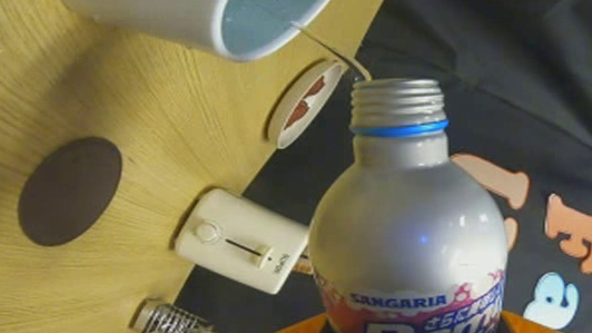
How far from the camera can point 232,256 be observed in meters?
0.467

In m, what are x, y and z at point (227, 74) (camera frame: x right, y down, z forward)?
(-0.072, -0.102, 0.346)

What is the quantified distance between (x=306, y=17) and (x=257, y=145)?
44.6cm

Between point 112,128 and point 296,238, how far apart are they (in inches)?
12.58

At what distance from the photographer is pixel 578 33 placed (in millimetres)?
556

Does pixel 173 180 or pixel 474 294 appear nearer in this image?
pixel 474 294

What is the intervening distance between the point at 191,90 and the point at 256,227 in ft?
0.788

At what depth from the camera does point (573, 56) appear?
23.73 inches

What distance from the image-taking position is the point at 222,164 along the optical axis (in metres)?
0.493

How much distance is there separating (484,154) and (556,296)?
472 mm

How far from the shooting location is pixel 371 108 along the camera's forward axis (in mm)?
98

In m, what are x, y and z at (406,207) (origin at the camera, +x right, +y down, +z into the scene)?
(0.029, 0.012, 0.091)

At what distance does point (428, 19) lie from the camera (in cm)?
74.4

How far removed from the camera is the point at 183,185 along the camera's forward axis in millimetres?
406

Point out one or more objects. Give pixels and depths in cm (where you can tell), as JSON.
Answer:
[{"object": "dark brown round coaster", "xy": [69, 189]}, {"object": "switch", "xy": [243, 240], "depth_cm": 46.9}, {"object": "round white-rimmed disc", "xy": [303, 101]}, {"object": "silver aluminium bottle", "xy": [407, 240], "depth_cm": 8.8}]

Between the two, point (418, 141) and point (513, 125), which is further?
point (513, 125)

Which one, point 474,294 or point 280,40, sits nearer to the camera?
point 474,294

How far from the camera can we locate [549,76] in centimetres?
68.4
